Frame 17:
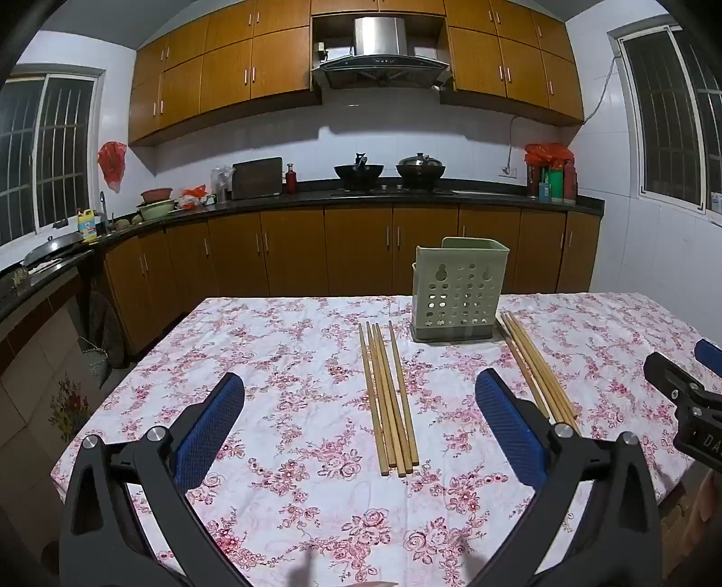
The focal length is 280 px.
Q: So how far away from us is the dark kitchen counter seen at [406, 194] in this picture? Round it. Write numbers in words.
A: One hundred fifty-one centimetres
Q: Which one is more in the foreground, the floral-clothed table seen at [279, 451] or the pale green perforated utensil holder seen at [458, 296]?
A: The floral-clothed table
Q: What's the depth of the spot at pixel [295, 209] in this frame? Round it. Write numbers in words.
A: One hundred forty-eight centimetres
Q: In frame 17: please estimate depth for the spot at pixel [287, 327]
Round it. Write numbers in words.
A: Forty-five centimetres
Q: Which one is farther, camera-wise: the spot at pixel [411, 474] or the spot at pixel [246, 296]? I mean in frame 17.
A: The spot at pixel [246, 296]
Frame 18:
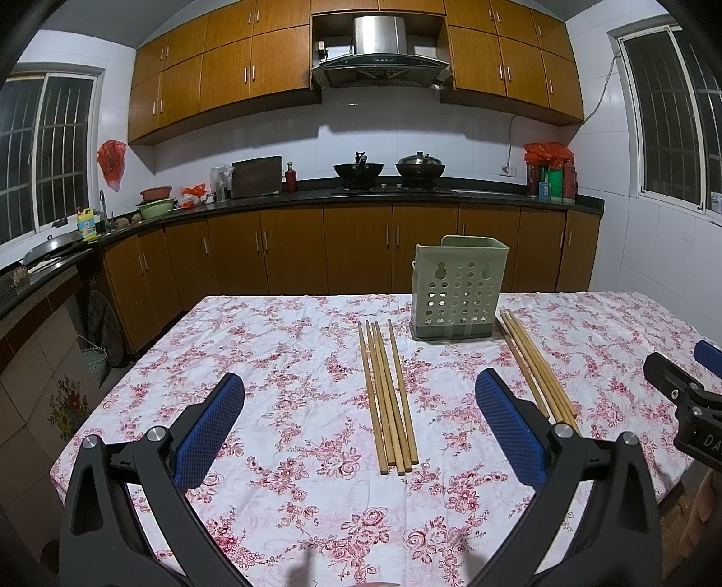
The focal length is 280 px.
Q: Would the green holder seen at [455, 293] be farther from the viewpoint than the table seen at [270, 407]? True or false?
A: True
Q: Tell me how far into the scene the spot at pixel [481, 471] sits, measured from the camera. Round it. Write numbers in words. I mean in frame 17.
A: Twenty centimetres
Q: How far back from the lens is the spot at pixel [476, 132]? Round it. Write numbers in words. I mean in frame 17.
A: One hundred seventy-five centimetres
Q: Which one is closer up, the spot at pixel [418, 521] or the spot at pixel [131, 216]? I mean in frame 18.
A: The spot at pixel [418, 521]
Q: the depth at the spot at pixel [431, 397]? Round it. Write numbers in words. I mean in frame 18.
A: Twenty-nine centimetres
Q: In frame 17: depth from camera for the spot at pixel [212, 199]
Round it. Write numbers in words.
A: One hundred ninety-two centimetres
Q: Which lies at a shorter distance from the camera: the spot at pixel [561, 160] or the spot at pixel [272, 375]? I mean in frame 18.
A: The spot at pixel [272, 375]
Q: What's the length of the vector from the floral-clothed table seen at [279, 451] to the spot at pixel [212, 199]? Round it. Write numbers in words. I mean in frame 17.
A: Two hundred twenty-one centimetres
